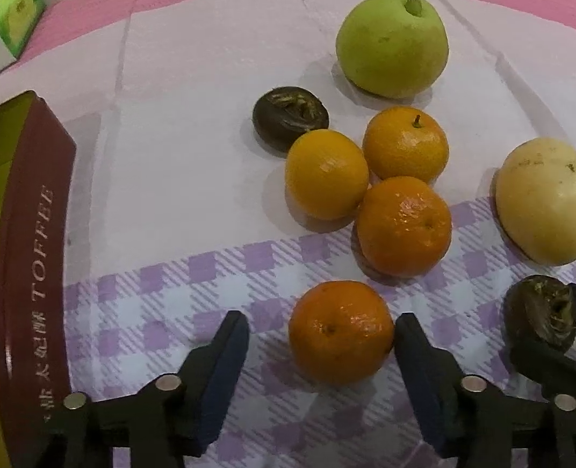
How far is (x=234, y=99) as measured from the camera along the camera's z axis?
182 mm

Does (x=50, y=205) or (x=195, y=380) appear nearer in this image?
(x=195, y=380)

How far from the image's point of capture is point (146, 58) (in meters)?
0.203

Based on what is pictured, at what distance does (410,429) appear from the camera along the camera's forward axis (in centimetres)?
11.4

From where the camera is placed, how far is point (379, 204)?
121mm

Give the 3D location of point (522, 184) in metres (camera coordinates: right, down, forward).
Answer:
(0.109, -0.023, 0.124)

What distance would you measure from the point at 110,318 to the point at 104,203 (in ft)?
0.202

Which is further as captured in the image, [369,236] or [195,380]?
[369,236]

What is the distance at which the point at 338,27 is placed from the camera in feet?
0.694

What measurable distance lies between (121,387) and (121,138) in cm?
13.6

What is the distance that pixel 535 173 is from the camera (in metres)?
0.119

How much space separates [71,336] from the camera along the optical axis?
0.433ft

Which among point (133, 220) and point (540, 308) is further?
point (133, 220)

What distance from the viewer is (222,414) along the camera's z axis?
0.084 m

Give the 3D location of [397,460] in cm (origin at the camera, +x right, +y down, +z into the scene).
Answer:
(4.3, 9.6, 10.9)

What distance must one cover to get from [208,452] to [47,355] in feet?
0.275

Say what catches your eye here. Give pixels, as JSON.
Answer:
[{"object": "toffee tin", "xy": [31, 213]}]

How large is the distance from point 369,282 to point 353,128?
87 millimetres
